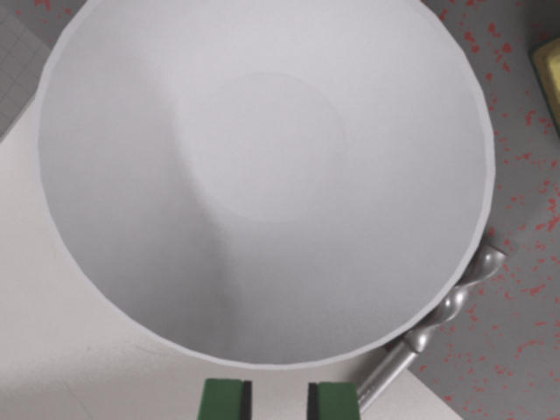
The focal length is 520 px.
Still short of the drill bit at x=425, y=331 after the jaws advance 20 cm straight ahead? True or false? false
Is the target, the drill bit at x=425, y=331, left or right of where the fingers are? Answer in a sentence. Relative to the gripper, the drill bit at x=425, y=331 is on the right.
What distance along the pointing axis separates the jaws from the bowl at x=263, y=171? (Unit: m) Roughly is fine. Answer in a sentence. The axial distance from the jaws to the bowl at x=263, y=171 is 0.14 m.
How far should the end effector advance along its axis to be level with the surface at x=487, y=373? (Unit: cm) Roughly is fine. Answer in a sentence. The axial distance from the jaws to the surface at x=487, y=373 is 13 cm.
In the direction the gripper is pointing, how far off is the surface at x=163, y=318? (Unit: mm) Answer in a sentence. Depth-wise, along the approach, the surface at x=163, y=318 lies in front of the fingers by 101 mm.
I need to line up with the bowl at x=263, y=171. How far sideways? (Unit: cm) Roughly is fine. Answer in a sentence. Centering the tool tip on the bowl at x=263, y=171 calls for a sideways translation of 1 cm to the left.
